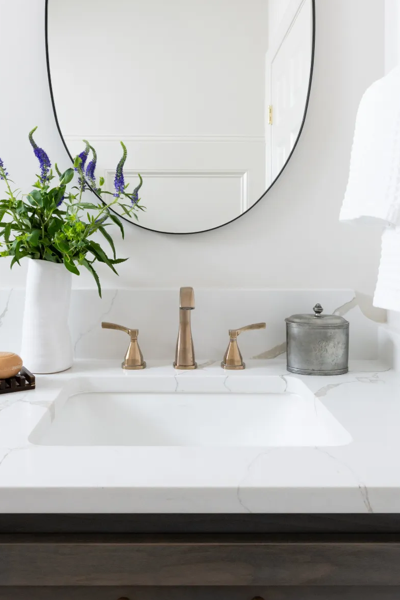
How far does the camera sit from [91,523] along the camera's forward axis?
2.07 feet

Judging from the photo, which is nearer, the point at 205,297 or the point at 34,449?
the point at 34,449

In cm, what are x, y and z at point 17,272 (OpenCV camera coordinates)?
(-44, -7, 127)

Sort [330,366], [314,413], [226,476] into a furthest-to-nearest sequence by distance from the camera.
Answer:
1. [330,366]
2. [314,413]
3. [226,476]

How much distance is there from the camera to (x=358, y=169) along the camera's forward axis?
95cm

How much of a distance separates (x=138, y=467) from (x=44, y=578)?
0.54ft

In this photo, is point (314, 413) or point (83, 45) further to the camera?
point (83, 45)

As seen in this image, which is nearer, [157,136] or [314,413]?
[314,413]

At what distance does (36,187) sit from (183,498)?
764mm

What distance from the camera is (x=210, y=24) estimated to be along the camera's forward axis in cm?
121

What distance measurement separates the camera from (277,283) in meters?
1.28

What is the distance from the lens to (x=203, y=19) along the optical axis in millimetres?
1211

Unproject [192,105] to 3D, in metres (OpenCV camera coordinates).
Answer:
(-0.02, -0.47, 1.22)

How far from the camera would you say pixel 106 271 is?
50.1 inches

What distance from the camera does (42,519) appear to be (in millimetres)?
629

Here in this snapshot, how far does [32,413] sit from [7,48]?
89 centimetres

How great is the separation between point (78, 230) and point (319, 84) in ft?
2.28

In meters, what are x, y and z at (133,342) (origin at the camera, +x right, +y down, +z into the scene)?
(-0.15, 0.09, 1.16)

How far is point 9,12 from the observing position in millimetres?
1229

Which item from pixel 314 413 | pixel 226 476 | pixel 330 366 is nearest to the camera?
pixel 226 476

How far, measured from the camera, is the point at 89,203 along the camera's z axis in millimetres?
1129

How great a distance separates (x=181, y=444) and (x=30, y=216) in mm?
568

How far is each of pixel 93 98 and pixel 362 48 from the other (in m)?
0.67
